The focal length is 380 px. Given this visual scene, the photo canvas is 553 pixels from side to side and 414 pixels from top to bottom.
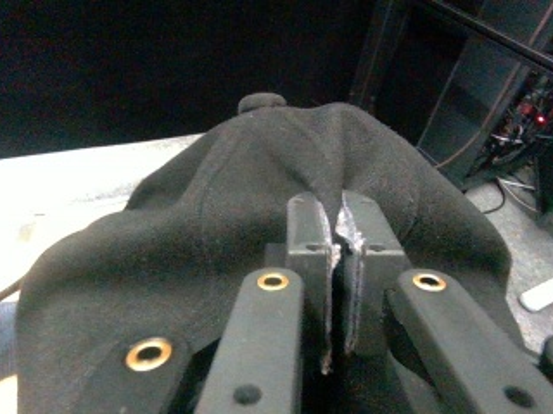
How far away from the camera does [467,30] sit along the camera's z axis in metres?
1.159

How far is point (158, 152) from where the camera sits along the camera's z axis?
1.528 metres

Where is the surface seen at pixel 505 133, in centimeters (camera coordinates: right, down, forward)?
(107.9, -34.6, 171.6)

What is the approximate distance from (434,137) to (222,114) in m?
0.957

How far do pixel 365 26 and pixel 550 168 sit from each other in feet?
3.567

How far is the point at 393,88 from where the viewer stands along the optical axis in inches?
61.98

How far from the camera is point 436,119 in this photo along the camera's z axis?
65.47 inches

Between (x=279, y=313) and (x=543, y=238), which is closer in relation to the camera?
(x=279, y=313)

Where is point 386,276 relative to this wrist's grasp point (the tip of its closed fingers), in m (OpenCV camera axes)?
(0.010, 0.009, -0.033)

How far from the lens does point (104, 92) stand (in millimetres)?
1332

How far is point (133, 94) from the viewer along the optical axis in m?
1.376

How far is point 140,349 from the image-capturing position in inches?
2.46

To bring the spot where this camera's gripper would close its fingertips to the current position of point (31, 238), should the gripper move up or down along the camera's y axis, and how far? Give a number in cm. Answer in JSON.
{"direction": "down", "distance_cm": 4.1}

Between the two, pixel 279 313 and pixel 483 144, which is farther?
pixel 483 144

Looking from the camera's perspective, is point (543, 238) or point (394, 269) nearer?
point (394, 269)

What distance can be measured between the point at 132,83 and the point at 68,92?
8.10 inches

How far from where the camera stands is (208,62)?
1402 mm

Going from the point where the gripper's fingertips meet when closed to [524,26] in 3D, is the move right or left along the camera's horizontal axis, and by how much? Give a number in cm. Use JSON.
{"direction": "right", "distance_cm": 80.2}

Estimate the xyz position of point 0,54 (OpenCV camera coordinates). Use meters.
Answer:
(-0.807, -0.449, 1.128)

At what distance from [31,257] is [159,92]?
1.003 meters

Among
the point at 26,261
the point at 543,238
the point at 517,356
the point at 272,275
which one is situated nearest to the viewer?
the point at 517,356

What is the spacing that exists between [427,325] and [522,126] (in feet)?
6.968

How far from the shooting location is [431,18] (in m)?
1.331

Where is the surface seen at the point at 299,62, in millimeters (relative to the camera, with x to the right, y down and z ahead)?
(98, -597, 1549)

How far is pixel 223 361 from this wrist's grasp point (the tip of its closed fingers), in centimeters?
6.2

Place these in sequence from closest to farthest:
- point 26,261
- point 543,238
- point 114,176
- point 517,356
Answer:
point 517,356, point 26,261, point 114,176, point 543,238

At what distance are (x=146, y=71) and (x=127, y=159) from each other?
341 mm
